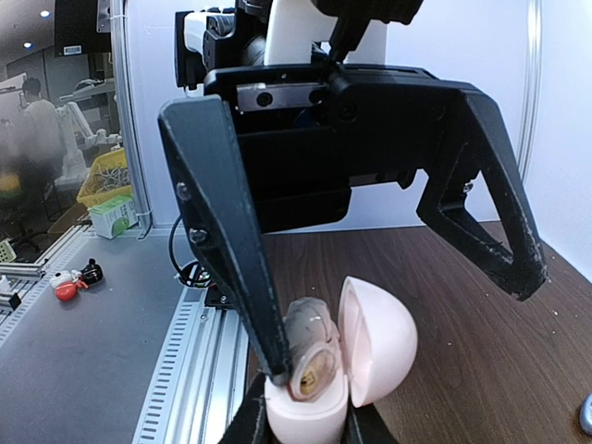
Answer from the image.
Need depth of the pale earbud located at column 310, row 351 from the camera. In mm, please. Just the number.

70

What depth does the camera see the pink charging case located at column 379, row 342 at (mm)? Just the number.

64

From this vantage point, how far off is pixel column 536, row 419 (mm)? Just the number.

256

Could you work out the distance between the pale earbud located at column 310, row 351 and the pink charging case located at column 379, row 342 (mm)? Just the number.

17

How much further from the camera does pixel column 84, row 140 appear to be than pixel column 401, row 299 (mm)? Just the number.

535

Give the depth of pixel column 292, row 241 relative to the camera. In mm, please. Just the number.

676

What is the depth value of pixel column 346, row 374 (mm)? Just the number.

69

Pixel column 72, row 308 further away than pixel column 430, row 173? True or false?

true

